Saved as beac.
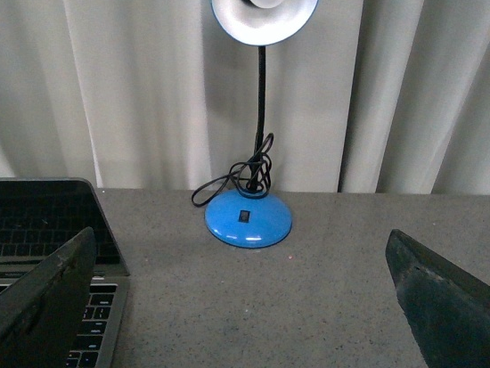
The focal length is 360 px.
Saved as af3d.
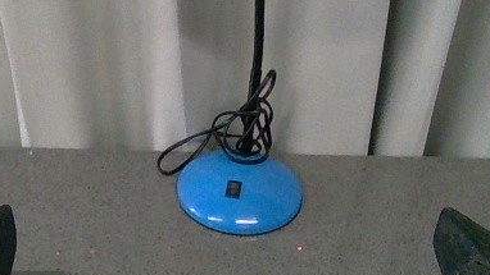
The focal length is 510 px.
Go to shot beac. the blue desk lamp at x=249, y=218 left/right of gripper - Right.
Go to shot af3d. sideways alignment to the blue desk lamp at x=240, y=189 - 0.060 m right.
